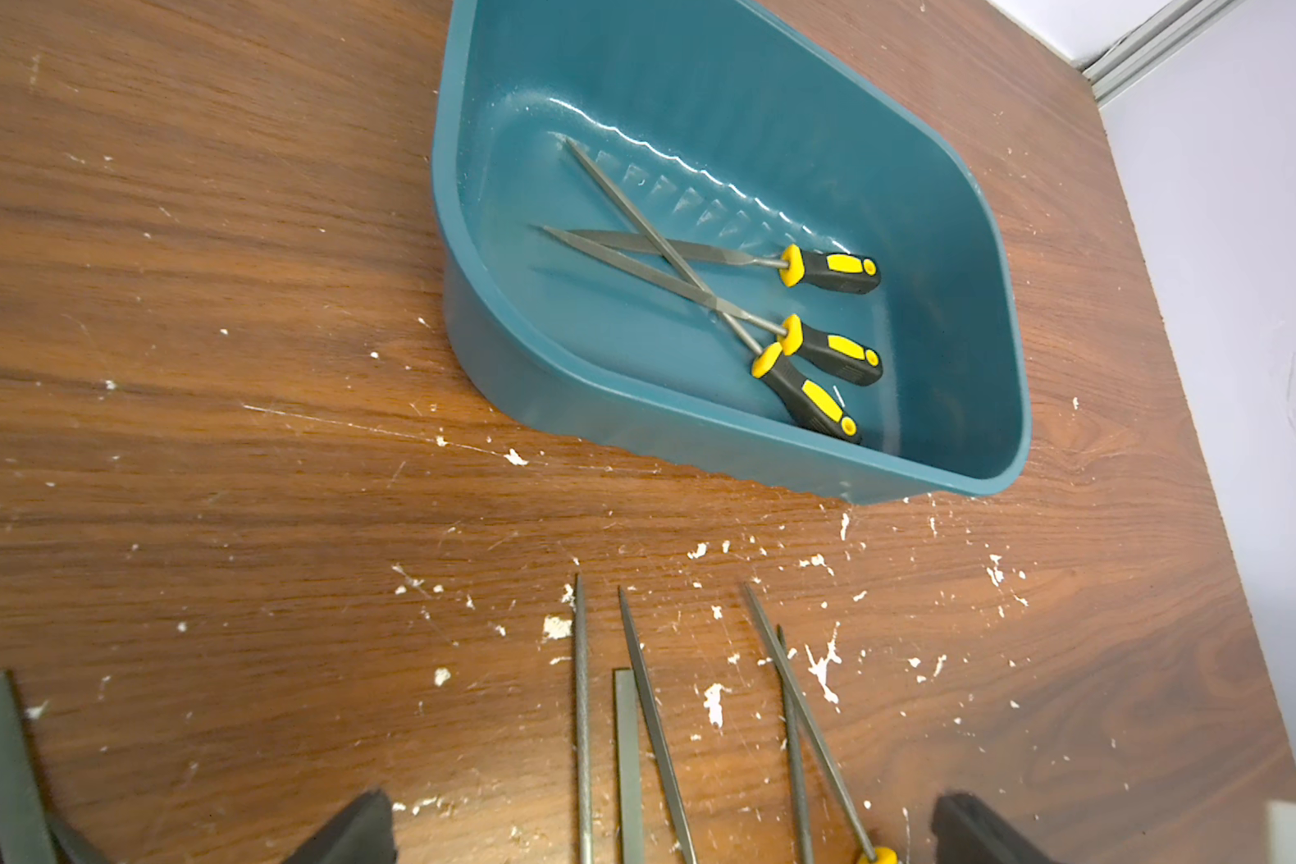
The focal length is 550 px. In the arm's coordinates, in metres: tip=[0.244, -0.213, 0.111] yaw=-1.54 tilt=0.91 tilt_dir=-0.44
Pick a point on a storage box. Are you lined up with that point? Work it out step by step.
Storage box: at (543, 358)
Where the gripper would land if lowered straight down: (506, 751)
Offset right in the picture ≈ -0.016 m (measured parallel to the ground, though from here the point appears right of the landing spot)
Offset up in the picture ≈ 0.091 m
Picture right, in the arm's axes = (cos(yaw), sin(yaw)) = (cos(-1.54), sin(-1.54)) = (0.031, -1.000)
Picture up, in the arm's axes = (-sin(yaw), cos(yaw)) = (1.000, 0.031)
Move = offset right * picture right + offset up * picture up = -0.016 * (0.031, -1.000) + 0.091 * (1.000, 0.031) = (0.091, 0.019) m
New position = tip + move = (0.244, -0.213) + (0.091, 0.019) = (0.335, -0.194) m
Distance to move = sqrt(0.091^2 + 0.019^2) = 0.093 m
Lined up (within 0.02 m)? 0.093 >= 0.02, so no
